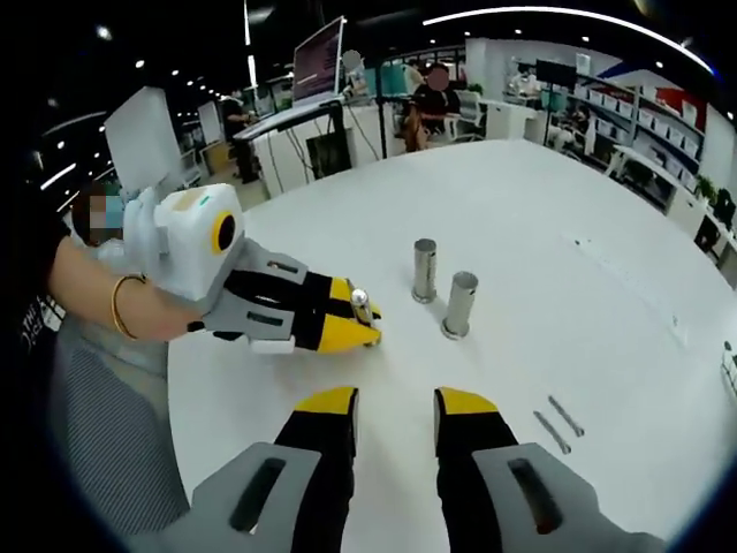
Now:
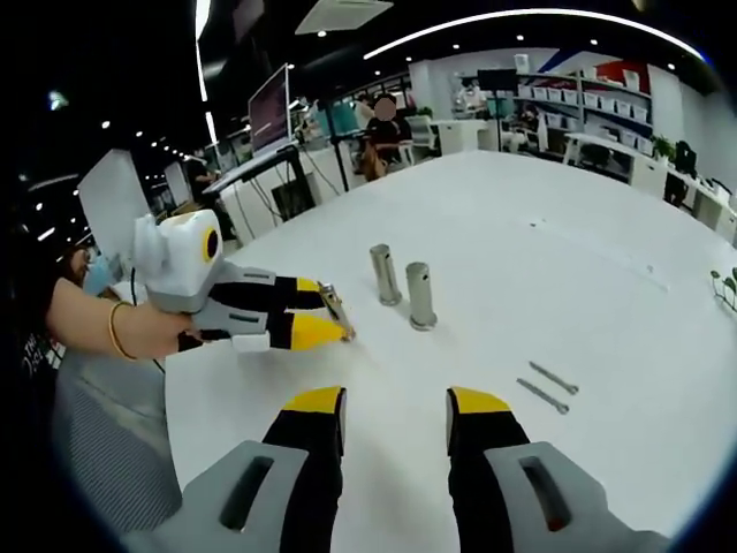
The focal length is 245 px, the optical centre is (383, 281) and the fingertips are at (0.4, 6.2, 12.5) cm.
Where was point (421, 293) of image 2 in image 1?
[463, 304]
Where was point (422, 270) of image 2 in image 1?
[471, 284]
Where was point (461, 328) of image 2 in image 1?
[490, 343]
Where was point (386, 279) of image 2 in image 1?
[425, 275]
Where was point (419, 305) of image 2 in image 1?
[457, 316]
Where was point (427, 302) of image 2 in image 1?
[466, 313]
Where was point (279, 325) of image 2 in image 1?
[306, 323]
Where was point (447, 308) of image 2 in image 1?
[481, 317]
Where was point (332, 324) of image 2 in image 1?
[363, 328]
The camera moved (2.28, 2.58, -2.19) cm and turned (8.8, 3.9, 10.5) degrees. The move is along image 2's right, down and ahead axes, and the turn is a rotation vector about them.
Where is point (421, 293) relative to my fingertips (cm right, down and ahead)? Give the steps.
In image 1: (463, 304)
Lens distortion: small
Corrected for the turn = (463, 304) rotated by (-8.8, -3.9, -10.5) degrees = (453, 328)
Disparity in y = 328 - 293 = 35 px
Pixels from centre = 328 - 281 = 47 px
Depth = (focal length × move down - pixels from centre × move ahead) / disparity = (245 × 2.58 - 47 × (-2.19)) / 35 = (632.1 - (-102.93)) / 35 = 735.03 / 35 = 21.0 cm
Right of the camera = (x - centre x) × depth / focal length = (421 - 383) × 21.0 / 245 = 3.3 cm
Down from the camera = (y - centre y) × depth / focal length = (293 - 281) × 21.0 / 245 = 1.0 cm
From the fingertips = (right, down, depth) - fingertips = (3.3, 1.0, 21.0) - (0.4, 6.2, 12.5) = (2.9, -5.2, 8.5) cm
Is that point where the fingertips would close? no
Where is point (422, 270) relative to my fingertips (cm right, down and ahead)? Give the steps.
In image 1: (471, 284)
Lens distortion: small
Corrected for the turn = (471, 284) rotated by (-8.8, -3.9, -10.5) degrees = (456, 307)
Disparity in y = 307 - 270 = 37 px
Pixels from centre = 307 - 281 = 26 px
Depth = (focal length × move down - pixels from centre × move ahead) / disparity = (245 × 2.58 - 26 × (-2.19)) / 37 = (632.1 - (-56.94)) / 37 = 689.04 / 37 = 18.6 cm
Right of the camera = (x - centre x) × depth / focal length = (422 - 383) × 18.6 / 245 = 3.0 cm
Down from the camera = (y - centre y) × depth / focal length = (270 - 281) × 18.6 / 245 = -0.8 cm
From the fingertips = (right, down, depth) - fingertips = (3.0, -0.8, 18.6) - (0.4, 6.2, 12.5) = (2.6, -7.0, 6.1) cm
Is that point where the fingertips would close? no
